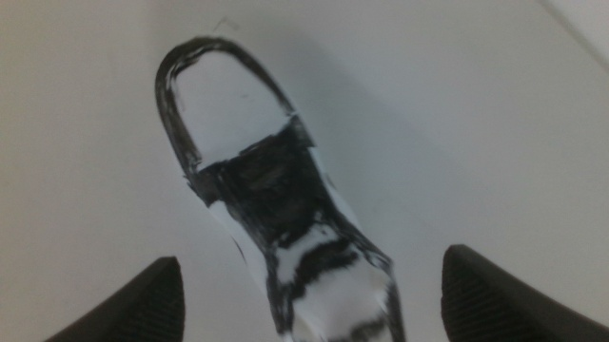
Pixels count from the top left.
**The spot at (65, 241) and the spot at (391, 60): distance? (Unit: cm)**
17.9

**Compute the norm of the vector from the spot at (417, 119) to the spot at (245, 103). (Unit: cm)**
11.1

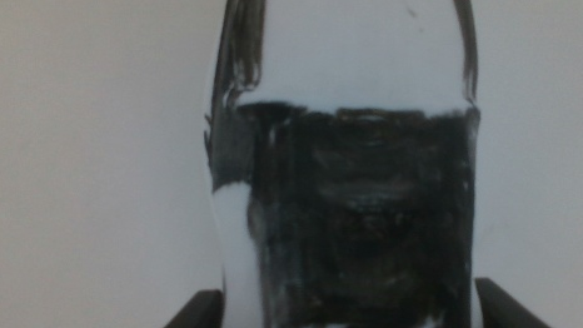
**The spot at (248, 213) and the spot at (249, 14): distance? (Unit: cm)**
3.3

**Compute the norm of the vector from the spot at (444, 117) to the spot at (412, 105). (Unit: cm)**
0.6

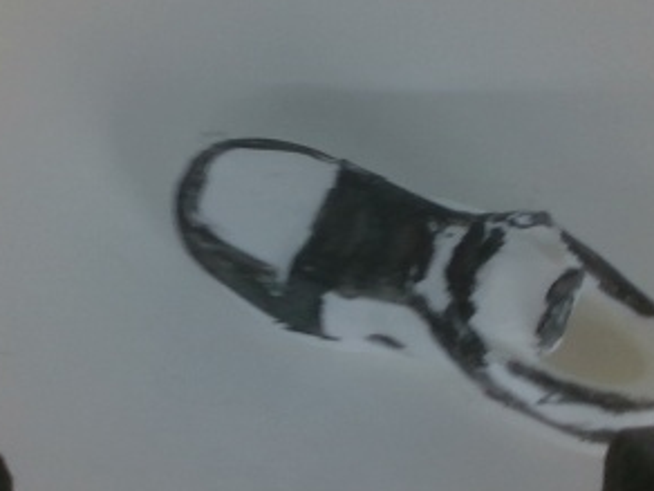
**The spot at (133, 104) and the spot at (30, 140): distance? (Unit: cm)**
3.8

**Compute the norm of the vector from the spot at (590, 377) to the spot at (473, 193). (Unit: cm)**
8.9

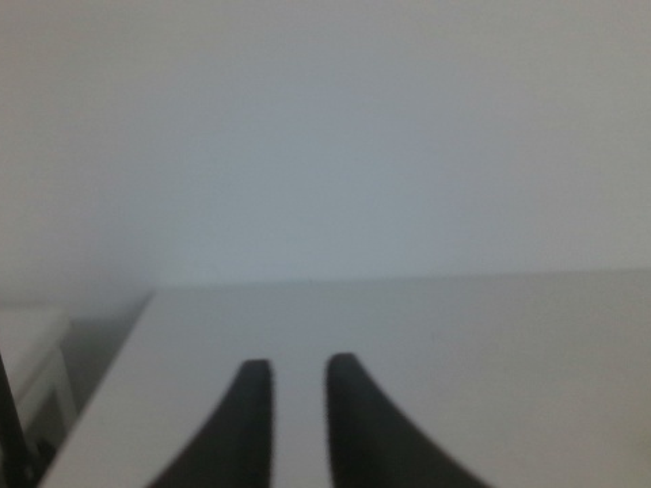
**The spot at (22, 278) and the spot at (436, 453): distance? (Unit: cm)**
69.4

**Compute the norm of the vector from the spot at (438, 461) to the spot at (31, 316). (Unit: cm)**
67.9

